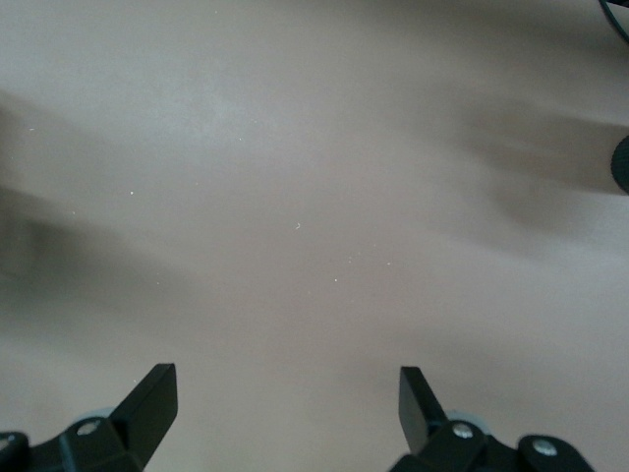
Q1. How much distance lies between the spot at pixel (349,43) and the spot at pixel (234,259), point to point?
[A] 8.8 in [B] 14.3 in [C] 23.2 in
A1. [B] 14.3 in

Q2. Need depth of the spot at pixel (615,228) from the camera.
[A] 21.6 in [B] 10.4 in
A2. [A] 21.6 in

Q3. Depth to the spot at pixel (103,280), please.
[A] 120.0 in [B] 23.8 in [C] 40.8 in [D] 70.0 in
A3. [B] 23.8 in

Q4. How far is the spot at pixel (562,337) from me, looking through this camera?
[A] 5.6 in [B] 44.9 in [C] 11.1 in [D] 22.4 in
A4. [D] 22.4 in

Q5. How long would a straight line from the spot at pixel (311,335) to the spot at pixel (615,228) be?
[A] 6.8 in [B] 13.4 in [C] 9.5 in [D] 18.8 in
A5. [D] 18.8 in

